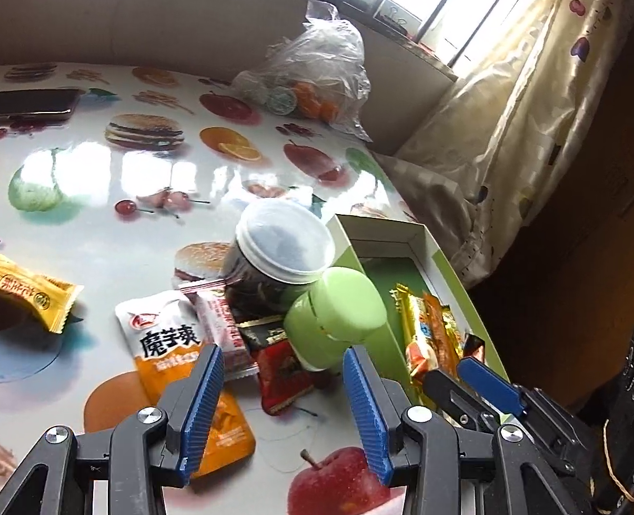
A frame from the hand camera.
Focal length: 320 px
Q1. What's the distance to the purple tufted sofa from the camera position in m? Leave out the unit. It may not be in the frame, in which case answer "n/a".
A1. n/a

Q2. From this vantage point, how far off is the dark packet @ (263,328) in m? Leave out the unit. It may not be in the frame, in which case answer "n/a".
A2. 0.214

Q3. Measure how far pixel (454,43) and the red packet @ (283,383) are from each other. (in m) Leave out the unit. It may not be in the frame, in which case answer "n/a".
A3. 0.881

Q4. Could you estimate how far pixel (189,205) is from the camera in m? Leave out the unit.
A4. 0.272

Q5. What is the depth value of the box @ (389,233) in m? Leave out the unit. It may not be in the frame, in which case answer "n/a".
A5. 0.360

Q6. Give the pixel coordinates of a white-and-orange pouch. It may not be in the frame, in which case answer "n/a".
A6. (173,354)

